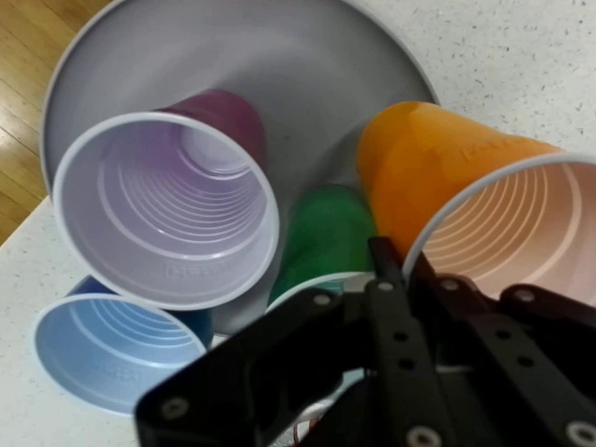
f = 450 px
### What distance is the green cup near (331, 229) from the camera at?
[A] 6.5 centimeters
[B] 24.8 centimeters
[C] 12.7 centimeters
B

### Guess how far the orange cup near (406, 167) is from the lens.
[A] 11.0 centimeters
[B] 27.3 centimeters
[C] 17.3 centimeters
C

### Depth estimate for the spot at pixel (459, 165), please.
[A] 14.1 centimeters
[B] 23.5 centimeters
A

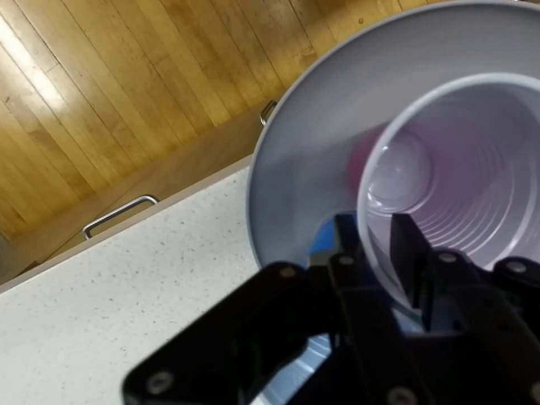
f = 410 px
### What distance is the spot at pixel (48, 214) from the camera at?
[A] 259.6 centimeters
[B] 76.8 centimeters
[C] 141.2 centimeters
C

### Guess how far the spot at pixel (489, 28) is from the lens.
[A] 47.0 centimeters
[B] 10.0 centimeters
[C] 21.7 centimeters
C

### Depth estimate for the spot at pixel (168, 170), please.
[A] 24.7 centimeters
[B] 105.3 centimeters
[C] 51.0 centimeters
[D] 217.2 centimeters
B

